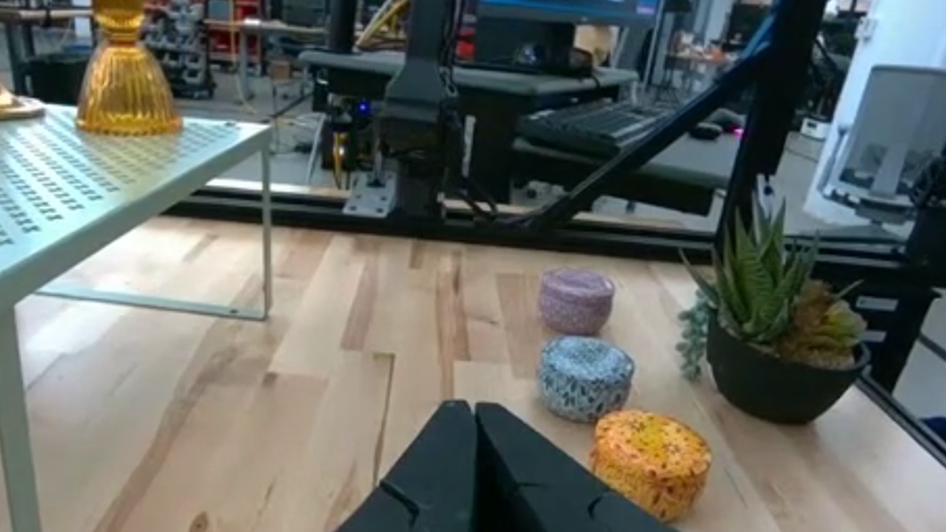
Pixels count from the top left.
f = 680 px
The horizontal direction the amber holder at (126, 67) must move in the image to reach the plant at (776, 328) is right.
Sliding the amber holder at (126, 67) over to the plant at (776, 328) would move it in the image in this vertical direction: down.
